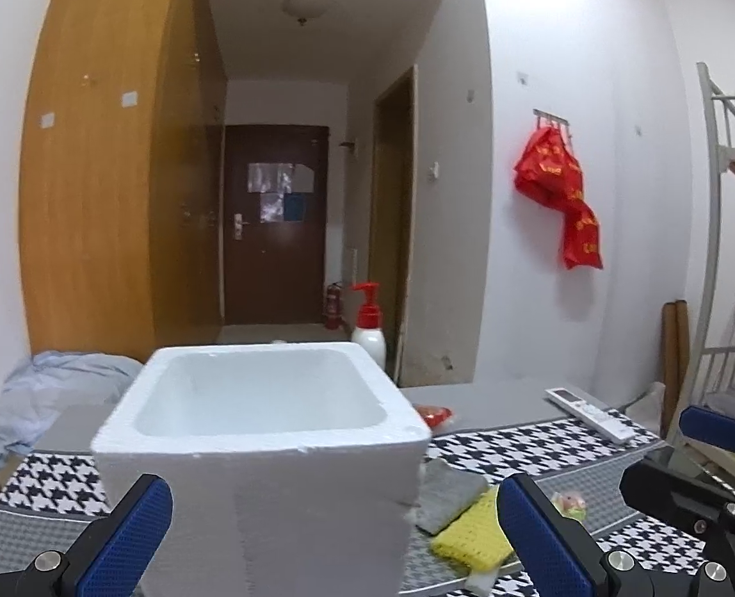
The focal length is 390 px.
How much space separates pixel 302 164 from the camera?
3770 mm

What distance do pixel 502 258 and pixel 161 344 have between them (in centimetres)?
140.1

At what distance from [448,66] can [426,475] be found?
6.354 ft

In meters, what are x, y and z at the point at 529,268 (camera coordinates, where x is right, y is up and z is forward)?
(0.674, 0.140, 1.546)

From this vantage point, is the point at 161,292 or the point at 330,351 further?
the point at 161,292

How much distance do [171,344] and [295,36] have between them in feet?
8.259

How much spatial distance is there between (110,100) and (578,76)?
197.1 cm

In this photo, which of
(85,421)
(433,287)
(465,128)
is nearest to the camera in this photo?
(85,421)

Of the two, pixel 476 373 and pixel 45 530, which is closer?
pixel 45 530

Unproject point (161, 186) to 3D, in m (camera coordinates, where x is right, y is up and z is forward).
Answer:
(-0.813, 0.483, 1.403)

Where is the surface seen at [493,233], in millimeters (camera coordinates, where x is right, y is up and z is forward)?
(491, 264, 1481)

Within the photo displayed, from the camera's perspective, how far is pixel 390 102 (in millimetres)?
2573

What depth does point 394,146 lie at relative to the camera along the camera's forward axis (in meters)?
2.796

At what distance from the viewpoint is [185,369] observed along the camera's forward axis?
0.994 ft

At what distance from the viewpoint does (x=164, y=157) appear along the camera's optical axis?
1.418 meters

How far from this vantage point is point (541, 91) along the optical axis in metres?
1.426

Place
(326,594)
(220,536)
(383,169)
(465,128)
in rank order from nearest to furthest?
(220,536), (326,594), (465,128), (383,169)

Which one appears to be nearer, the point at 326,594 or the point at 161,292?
the point at 326,594

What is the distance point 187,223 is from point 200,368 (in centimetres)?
193.9

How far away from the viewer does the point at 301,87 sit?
3.631m

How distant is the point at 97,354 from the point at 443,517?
141.7 cm

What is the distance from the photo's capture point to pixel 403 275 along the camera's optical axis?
8.388 ft

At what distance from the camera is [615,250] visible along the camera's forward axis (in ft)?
5.471
